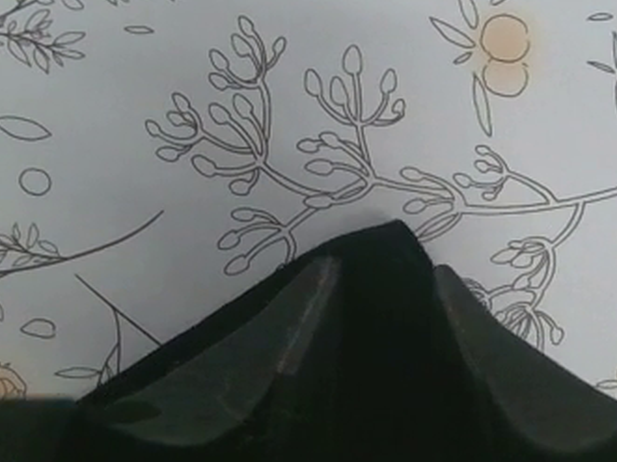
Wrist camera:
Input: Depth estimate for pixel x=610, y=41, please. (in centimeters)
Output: 14.7
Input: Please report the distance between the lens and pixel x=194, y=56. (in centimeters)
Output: 15.3
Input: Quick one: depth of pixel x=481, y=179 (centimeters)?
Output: 15.1
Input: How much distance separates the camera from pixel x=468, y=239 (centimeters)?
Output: 15.2
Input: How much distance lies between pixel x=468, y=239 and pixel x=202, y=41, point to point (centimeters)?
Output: 6.9
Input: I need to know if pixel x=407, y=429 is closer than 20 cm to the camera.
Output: Yes
